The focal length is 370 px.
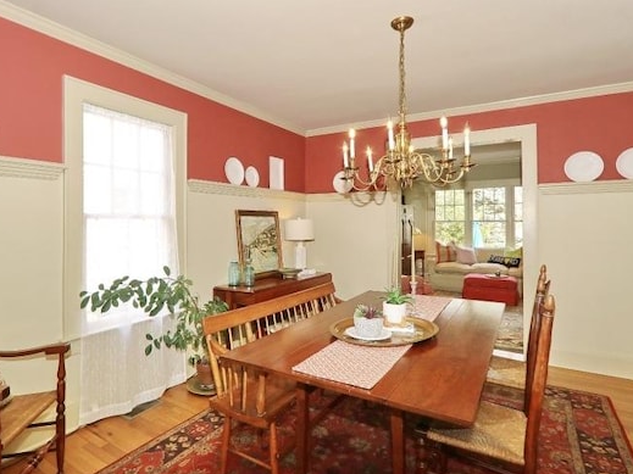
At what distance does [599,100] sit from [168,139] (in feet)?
12.5

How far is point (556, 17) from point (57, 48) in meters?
3.04

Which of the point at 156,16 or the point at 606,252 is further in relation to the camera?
the point at 606,252

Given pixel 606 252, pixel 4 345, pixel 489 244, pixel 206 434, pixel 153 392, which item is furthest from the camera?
pixel 489 244

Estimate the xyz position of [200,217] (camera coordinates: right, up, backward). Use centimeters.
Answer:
(-103, 17, -319)

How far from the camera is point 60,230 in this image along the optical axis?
222 cm

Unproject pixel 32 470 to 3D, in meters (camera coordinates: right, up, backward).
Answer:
(-1.46, -1.20, -1.79)

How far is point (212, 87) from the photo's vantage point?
127 inches

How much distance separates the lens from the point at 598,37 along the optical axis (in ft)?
8.27

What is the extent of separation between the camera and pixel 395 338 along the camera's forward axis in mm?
1880

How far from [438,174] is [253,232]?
2.08m

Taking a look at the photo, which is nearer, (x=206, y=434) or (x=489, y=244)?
(x=206, y=434)

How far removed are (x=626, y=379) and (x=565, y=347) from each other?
471mm

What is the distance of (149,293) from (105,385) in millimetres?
700

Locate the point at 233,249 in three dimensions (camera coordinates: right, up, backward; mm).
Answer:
(-820, -121, -3550)

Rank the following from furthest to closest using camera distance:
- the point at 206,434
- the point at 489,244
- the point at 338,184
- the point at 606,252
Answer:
the point at 489,244
the point at 338,184
the point at 606,252
the point at 206,434

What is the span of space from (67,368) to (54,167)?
1.29 metres

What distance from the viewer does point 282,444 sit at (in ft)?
7.16

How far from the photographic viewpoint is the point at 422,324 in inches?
83.5

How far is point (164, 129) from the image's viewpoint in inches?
115

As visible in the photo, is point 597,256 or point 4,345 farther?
point 597,256

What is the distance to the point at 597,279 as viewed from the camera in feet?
11.4

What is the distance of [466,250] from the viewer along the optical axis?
7.96 meters
